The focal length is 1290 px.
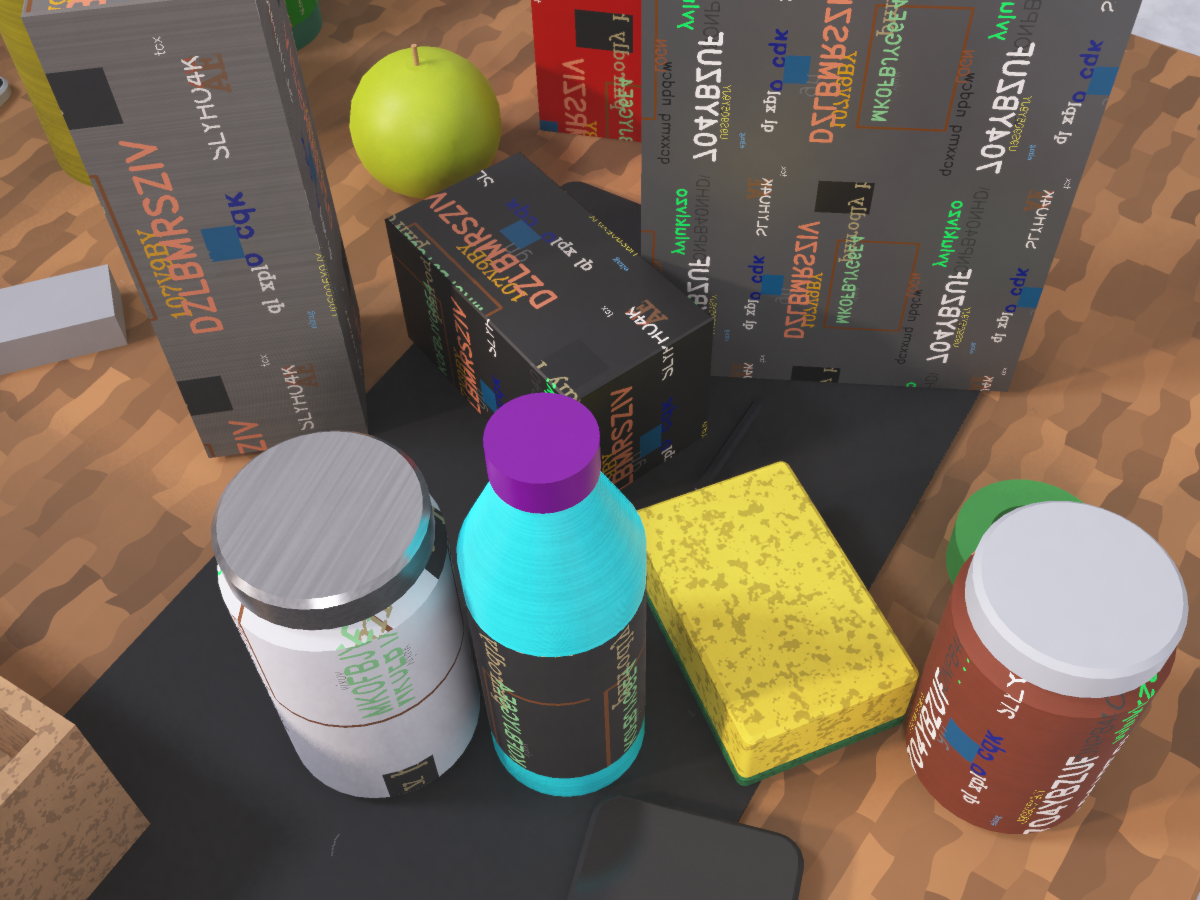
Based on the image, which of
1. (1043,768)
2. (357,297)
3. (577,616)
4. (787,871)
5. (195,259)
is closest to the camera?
(577,616)

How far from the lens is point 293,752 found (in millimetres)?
456

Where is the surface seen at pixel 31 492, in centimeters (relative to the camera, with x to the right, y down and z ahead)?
(-23.5, 1.8, 53.3)

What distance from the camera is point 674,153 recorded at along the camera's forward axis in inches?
18.37

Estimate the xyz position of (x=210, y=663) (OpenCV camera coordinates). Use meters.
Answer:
(-0.144, 0.079, 0.479)

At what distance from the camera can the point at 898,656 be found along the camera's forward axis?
0.434m

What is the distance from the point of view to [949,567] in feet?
1.628

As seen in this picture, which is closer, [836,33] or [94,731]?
[836,33]

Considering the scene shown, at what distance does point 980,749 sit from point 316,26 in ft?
1.775

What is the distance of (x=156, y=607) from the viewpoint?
497 mm

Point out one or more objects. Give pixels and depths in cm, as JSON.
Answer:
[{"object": "sponge", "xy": [771, 623], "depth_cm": 44.3}, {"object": "bottle", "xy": [556, 599], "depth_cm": 35.0}]

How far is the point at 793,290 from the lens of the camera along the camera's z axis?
0.515 meters

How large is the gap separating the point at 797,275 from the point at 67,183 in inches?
15.05

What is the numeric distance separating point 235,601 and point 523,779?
12.9 cm

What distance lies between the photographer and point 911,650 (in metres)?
0.478

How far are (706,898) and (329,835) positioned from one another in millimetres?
128

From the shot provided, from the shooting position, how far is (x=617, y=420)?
0.487 metres

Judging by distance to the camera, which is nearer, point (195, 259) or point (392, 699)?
point (392, 699)
